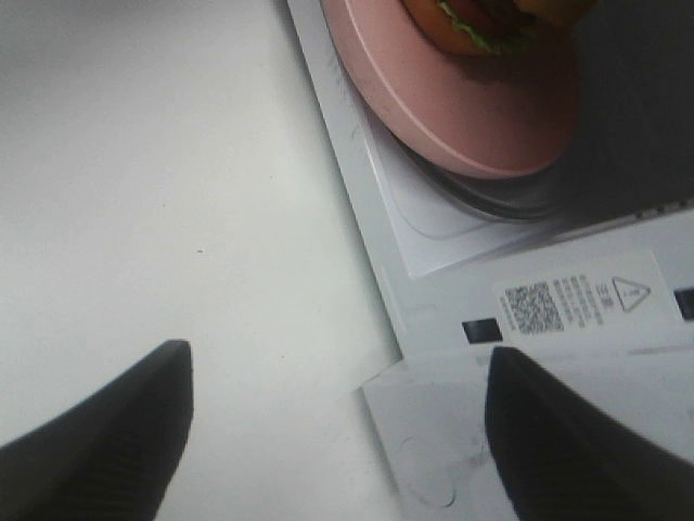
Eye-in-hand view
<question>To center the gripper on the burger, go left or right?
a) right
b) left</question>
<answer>a</answer>
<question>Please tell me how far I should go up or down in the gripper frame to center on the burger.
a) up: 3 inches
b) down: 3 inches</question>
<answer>a</answer>
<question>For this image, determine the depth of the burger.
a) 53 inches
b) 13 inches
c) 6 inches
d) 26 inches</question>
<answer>b</answer>
